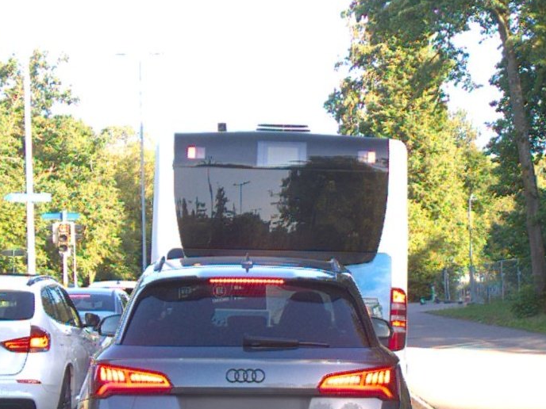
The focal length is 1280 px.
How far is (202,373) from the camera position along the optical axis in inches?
256

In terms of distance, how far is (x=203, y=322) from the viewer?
21.8 feet

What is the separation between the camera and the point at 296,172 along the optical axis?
12.4m

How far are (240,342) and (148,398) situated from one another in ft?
1.81

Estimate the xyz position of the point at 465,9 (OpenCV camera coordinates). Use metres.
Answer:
(6.09, -5.89, 40.90)

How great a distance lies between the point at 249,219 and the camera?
1234 cm

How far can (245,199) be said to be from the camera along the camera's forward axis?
12.3 metres

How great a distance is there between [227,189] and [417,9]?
26.6 m

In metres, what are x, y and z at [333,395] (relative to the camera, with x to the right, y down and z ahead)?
(0.31, 0.94, 6.58)

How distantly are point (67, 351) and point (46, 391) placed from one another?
616 millimetres

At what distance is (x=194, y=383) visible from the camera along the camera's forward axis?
21.3ft

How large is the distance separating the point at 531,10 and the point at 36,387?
31.1m

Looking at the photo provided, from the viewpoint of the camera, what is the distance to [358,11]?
43.4 metres

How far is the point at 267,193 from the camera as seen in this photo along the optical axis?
12.3m

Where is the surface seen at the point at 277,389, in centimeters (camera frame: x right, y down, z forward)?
(2, 90, 651)

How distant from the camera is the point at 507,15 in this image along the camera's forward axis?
3996 centimetres
